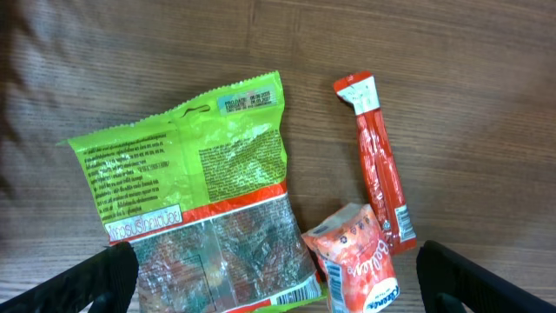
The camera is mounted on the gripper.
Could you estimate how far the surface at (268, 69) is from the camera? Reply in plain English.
About 8.7 inches.
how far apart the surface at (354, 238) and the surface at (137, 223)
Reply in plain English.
Estimated: 5.5 inches.
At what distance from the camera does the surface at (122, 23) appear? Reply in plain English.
8.0 inches.
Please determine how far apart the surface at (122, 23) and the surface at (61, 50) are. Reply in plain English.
Around 1.8 inches.
